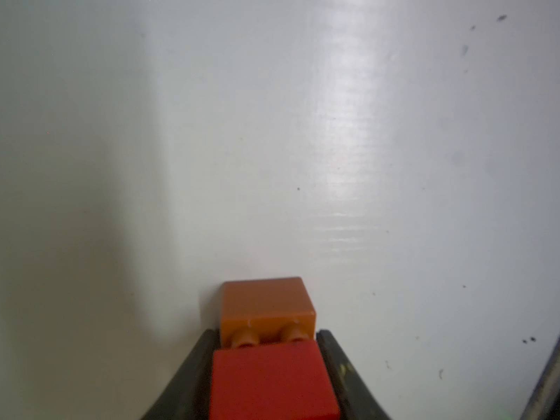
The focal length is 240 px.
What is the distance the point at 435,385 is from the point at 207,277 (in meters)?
0.141

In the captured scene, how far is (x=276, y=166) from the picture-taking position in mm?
80

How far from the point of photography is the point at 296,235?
0.089 m

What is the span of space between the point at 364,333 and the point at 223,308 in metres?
0.072

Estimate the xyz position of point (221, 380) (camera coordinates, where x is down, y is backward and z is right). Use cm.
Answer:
(4.4, -6.3, -1.6)

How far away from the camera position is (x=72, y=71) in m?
0.060

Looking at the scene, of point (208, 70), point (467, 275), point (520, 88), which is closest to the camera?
point (208, 70)

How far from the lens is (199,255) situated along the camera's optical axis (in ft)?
0.276

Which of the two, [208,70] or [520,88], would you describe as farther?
[520,88]

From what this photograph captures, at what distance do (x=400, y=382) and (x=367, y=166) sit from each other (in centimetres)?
11.4

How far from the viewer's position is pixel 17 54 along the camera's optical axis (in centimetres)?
5.7

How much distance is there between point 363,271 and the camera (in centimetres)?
10.1

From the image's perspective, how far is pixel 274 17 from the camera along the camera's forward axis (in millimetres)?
66

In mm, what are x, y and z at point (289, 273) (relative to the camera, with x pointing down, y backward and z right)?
(24, -94, 3)

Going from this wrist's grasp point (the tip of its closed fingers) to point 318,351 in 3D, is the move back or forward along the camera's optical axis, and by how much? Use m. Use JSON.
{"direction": "back", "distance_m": 0.024}

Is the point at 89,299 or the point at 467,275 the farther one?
the point at 467,275

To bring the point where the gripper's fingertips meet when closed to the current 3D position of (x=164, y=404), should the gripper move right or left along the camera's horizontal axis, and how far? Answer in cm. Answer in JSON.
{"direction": "left", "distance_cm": 2.5}

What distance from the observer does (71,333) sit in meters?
0.084

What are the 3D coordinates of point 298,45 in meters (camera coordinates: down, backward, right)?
(-0.046, -0.070, 0.005)

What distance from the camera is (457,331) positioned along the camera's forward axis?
124mm

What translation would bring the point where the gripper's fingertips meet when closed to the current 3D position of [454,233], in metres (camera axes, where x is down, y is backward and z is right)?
(-0.041, -0.008, 0.078)

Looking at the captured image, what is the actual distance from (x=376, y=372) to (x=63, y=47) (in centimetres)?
17.1

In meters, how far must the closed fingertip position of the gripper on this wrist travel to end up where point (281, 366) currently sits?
0.029

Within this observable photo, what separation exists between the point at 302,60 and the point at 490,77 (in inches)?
2.64

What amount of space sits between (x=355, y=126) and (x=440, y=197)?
0.152ft

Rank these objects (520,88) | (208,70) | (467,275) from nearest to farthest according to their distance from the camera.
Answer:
(208,70) → (520,88) → (467,275)
